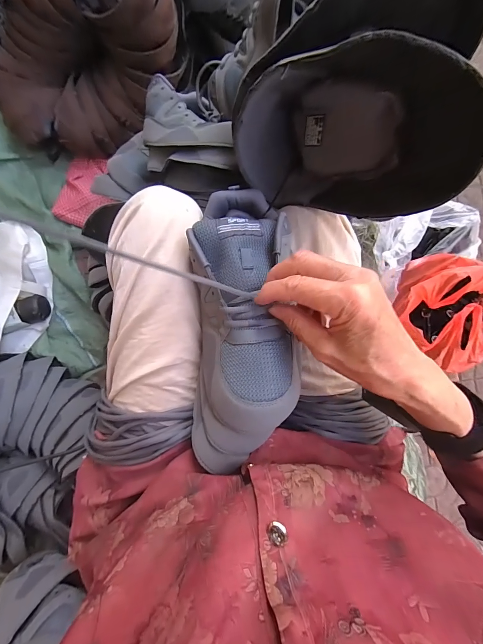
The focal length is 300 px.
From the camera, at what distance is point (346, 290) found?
200 millimetres

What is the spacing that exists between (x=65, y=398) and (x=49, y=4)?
72.4 cm

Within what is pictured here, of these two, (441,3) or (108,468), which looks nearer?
(441,3)

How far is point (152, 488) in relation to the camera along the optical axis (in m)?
0.29

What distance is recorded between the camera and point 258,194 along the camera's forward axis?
32.9 centimetres

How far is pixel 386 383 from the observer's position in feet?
0.70

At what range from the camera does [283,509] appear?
0.716ft

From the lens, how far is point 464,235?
69.7 centimetres

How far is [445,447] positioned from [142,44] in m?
0.77

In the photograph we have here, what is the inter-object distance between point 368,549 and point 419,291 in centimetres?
56.3

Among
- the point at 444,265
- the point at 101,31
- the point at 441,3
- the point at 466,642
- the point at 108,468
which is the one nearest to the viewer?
the point at 466,642

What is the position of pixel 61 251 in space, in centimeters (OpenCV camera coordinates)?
(-41.4, -16.1, 68.5)

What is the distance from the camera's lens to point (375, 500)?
0.24m

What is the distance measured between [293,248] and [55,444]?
572 millimetres

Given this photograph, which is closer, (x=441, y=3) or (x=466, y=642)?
(x=466, y=642)

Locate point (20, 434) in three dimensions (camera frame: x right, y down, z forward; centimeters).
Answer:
(-41.4, 21.0, 56.0)

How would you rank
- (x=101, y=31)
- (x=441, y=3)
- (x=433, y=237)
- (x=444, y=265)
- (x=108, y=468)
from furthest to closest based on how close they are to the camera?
(x=433, y=237) > (x=444, y=265) > (x=101, y=31) > (x=108, y=468) > (x=441, y=3)

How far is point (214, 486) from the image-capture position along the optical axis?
266 millimetres

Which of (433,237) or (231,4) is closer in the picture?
(231,4)

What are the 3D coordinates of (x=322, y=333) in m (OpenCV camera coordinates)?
(0.063, 0.009, 0.233)

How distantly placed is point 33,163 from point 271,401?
0.84 m

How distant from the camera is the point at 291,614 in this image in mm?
156

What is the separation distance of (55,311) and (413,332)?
2.667ft
